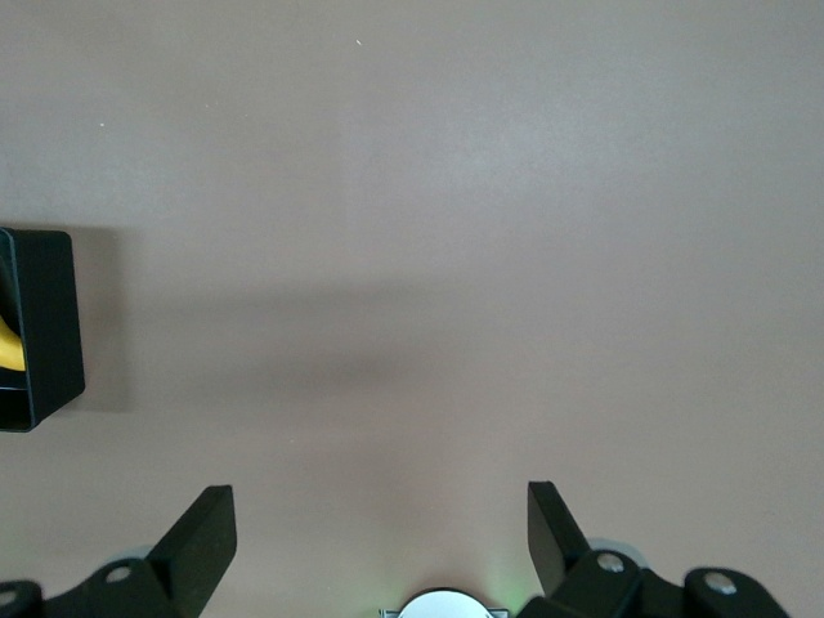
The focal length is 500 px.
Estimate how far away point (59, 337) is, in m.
0.63
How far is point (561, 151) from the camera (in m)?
0.59
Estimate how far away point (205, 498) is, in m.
0.14
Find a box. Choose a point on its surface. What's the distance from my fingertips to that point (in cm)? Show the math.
Where the fingertips would meet: at (382, 492), depth ≈ 16.4 cm
Box: at (45, 322), depth ≈ 60.0 cm
Ahead = object depth − fingertip depth = 60.0 − 16.4 = 43.6 cm
Right of the fingertips ≈ -43.9 cm
Down from the fingertips ≈ -4.6 cm
Straight-line distance = √(ahead² + right² + down²) = √(43.6² + (-43.9)² + (-4.6)²) = 62.0 cm
